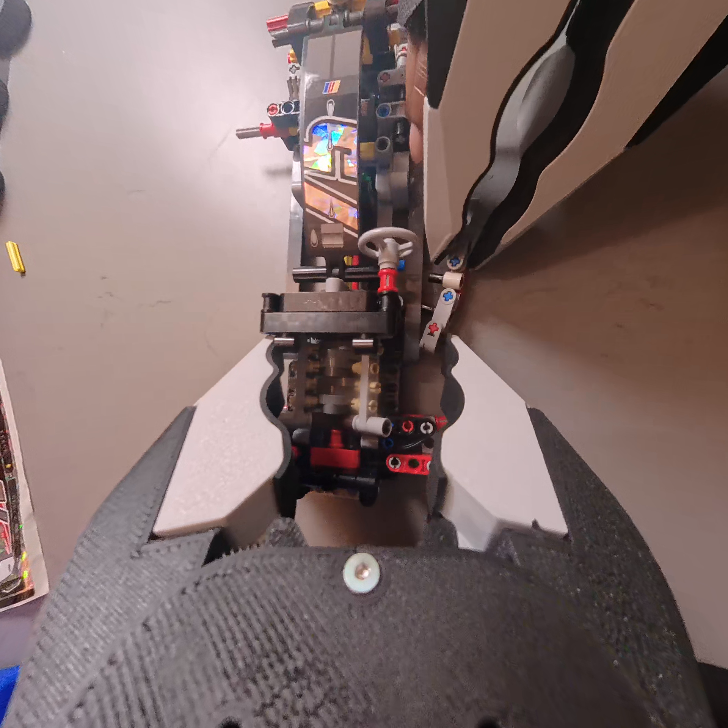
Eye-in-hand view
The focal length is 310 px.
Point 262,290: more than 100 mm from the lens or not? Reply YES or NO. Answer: YES
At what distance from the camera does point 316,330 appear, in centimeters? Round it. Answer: about 12 cm
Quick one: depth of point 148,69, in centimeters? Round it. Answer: about 21 cm
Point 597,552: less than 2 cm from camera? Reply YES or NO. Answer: NO
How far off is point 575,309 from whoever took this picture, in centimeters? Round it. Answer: about 15 cm
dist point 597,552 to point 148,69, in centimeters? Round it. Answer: about 33 cm
